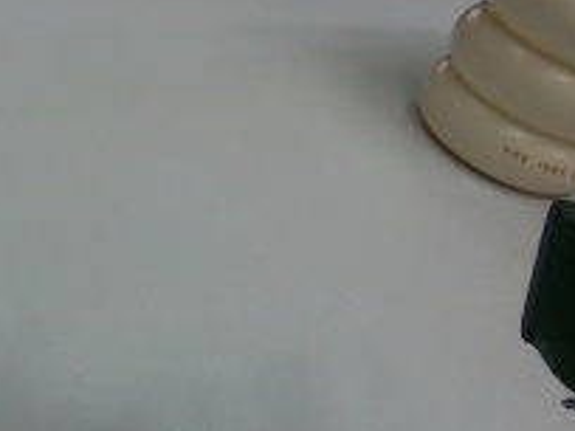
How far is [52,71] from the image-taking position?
0.254 m

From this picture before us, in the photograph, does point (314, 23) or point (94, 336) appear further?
point (314, 23)

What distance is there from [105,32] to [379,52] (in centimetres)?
18.9

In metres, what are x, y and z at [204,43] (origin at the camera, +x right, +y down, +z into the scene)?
(-0.046, -0.094, 0.329)

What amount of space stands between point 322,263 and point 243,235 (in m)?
0.031

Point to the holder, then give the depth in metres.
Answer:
(565, 71), 0.298 metres

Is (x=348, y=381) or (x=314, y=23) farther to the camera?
(x=314, y=23)

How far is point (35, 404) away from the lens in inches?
5.79

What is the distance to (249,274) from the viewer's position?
0.698 feet

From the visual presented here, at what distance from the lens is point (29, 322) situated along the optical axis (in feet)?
0.530

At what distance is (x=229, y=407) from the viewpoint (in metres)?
0.172

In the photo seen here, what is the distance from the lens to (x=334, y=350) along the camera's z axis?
0.670ft

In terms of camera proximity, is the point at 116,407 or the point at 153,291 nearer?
the point at 116,407

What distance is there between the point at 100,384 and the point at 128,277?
0.040 meters

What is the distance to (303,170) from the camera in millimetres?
275

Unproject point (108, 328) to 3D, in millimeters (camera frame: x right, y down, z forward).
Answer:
(-52, 33, 173)

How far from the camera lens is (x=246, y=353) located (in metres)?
0.188

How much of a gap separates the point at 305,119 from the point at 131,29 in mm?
103
